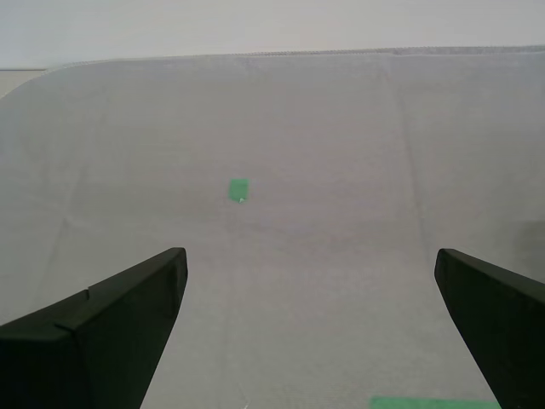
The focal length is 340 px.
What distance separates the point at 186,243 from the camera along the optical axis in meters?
0.307

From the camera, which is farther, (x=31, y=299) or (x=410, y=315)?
(x=31, y=299)

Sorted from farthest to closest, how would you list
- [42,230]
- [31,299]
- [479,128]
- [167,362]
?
[479,128] → [42,230] → [31,299] → [167,362]

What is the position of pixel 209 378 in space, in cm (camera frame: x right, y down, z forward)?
(-5.2, 13.1, 25.3)

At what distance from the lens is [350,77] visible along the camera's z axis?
39.9 centimetres

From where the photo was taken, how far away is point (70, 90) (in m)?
0.418

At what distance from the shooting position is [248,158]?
0.350m

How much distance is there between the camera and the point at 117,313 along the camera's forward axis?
2.71 inches

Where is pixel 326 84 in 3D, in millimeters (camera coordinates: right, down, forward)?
(56, -145, 395)

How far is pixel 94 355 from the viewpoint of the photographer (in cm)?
6.2

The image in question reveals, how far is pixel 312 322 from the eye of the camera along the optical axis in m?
0.269

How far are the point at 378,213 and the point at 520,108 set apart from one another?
21.2cm

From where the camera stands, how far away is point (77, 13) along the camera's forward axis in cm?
40.1

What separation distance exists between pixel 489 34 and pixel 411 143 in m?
0.198

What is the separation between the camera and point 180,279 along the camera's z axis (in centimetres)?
10.0

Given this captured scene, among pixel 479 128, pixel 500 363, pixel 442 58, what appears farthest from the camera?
pixel 442 58

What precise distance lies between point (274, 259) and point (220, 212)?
2.80 inches

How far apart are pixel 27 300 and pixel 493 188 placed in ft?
1.437

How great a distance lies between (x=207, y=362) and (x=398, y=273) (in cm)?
17.2

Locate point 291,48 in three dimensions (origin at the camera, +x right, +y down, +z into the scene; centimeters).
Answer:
(1.6, -20.5, 42.9)

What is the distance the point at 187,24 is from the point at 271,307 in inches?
13.81

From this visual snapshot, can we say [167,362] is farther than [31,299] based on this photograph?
No

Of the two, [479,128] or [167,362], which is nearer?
[167,362]
